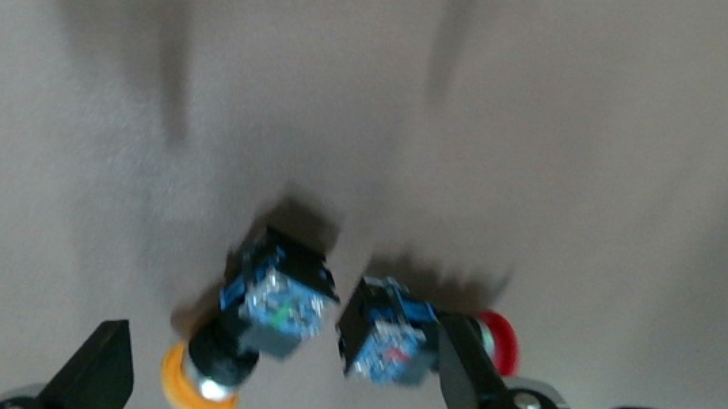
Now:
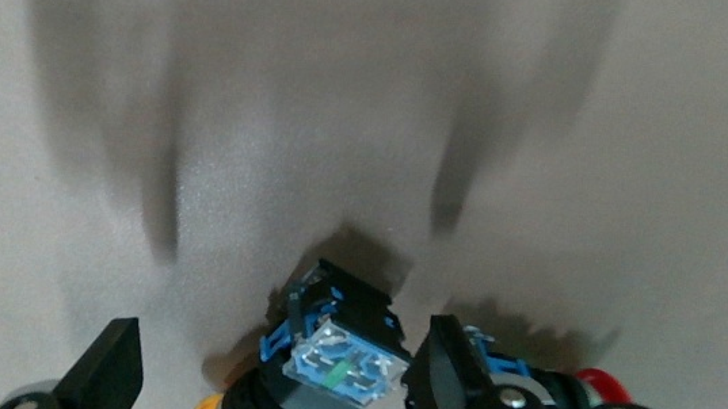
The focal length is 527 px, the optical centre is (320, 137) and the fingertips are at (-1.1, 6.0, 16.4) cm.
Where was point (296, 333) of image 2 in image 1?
[248, 284]
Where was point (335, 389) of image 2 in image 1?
[280, 327]
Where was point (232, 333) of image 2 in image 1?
[196, 290]
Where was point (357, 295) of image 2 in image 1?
[297, 255]
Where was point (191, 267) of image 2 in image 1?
[162, 235]
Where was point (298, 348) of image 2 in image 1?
[250, 296]
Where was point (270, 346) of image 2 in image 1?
[227, 296]
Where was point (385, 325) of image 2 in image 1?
[320, 277]
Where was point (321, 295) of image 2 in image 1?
[268, 253]
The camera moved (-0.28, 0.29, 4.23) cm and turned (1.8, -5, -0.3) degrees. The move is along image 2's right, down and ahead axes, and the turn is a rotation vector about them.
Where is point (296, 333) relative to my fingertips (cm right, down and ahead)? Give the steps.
In image 1: (248, 284)
Lens distortion: small
With the camera's turn undone = (248, 284) rotated by (-1.8, 5, 0.3) degrees = (293, 300)
Disparity in y = 300 - 333 = -33 px
Pixels from centre = 300 - 137 = 163 px
Depth = (focal length · move down - pixels from centre · move ahead) / disparity = (527 · 0.29 - 163 · 4.23) / (-33) = (152.83 - 689.49) / (-33) = -536.66 / (-33) = 16.3 cm
Right of the camera = (x - centre x) · depth / focal length = (296 - 320) · 16.3 / 527 = -0.7 cm
Down from the camera = (y - centre y) · depth / focal length = (333 - 137) · 16.3 / 527 = 6.1 cm
From the fingertips = (right, down, depth) - fingertips = (-0.7, 6.1, 16.3) - (-1.1, 6.0, 16.4) = (0.4, 0.1, -0.1) cm
If I closed now, would that point be between the fingertips? yes
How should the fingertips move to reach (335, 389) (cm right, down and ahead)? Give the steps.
In image 1: (280, 327)
Lens distortion: small
With the camera's turn undone = (280, 327) rotated by (-1.8, 5, 0.3) degrees = (325, 345)
Disparity in y = 345 - 389 = -44 px
Pixels from centre = 345 - 137 = 208 px
Depth = (focal length · move down - pixels from centre · move ahead) / disparity = (527 · 0.29 - 208 · 4.23) / (-44) = (152.83 - 879.84) / (-44) = -727.01 / (-44) = 16.5 cm
Right of the camera = (x - centre x) · depth / focal length = (335 - 320) · 16.5 / 527 = 0.5 cm
Down from the camera = (y - centre y) · depth / focal length = (389 - 137) · 16.5 / 527 = 7.9 cm
From the fingertips = (right, down, depth) - fingertips = (0.5, 7.9, 16.5) - (-1.1, 6.0, 16.4) = (1.6, 1.9, 0.1) cm
If I closed now, would that point be between the fingertips? no
